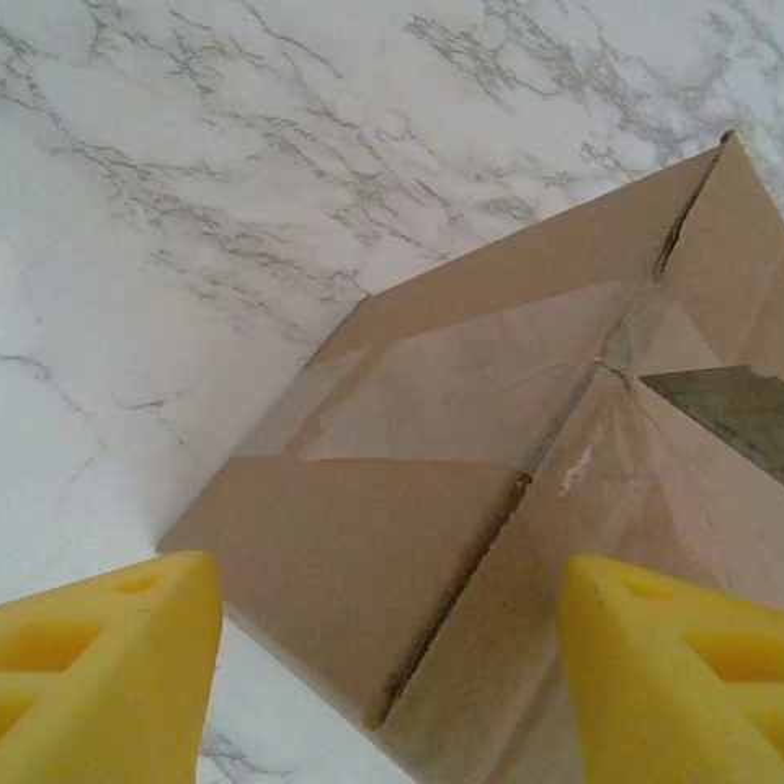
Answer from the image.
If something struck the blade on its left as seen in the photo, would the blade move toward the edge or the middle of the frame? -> the edge
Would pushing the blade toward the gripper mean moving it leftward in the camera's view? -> yes
